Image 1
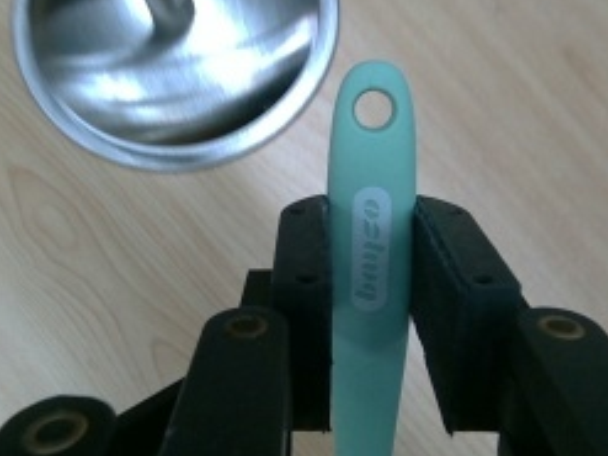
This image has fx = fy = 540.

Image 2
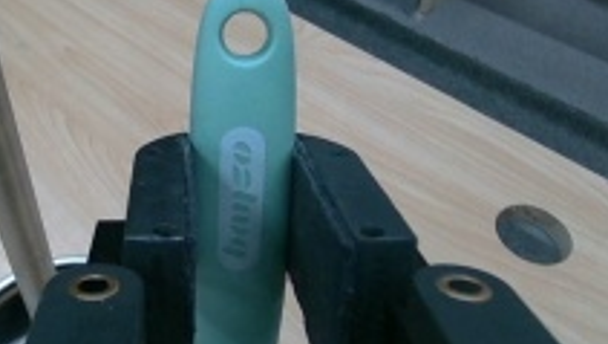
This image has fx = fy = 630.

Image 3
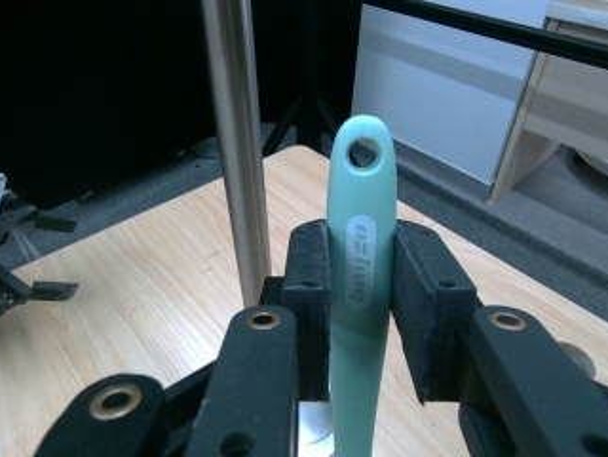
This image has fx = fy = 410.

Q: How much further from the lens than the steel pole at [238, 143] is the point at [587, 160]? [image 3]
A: 1508 mm
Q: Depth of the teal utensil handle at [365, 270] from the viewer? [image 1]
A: 100 mm
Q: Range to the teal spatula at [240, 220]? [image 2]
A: 103 mm
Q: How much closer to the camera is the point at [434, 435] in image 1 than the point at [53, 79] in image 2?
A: 281 mm
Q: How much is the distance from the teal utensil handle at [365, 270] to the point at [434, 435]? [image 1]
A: 147 mm
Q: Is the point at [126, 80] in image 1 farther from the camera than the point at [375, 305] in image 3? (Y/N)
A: Y
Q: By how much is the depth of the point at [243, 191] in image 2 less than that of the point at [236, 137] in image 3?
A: 65 mm
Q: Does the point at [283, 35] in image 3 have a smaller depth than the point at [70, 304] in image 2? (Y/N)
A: N
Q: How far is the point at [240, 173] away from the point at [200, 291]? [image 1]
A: 53 mm
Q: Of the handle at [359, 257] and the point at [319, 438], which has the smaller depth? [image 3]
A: the handle at [359, 257]
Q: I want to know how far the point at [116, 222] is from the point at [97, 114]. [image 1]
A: 49 mm
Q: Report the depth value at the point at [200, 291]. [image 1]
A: 228 mm
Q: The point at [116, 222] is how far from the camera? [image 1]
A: 232 mm
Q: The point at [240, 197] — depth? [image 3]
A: 189 mm
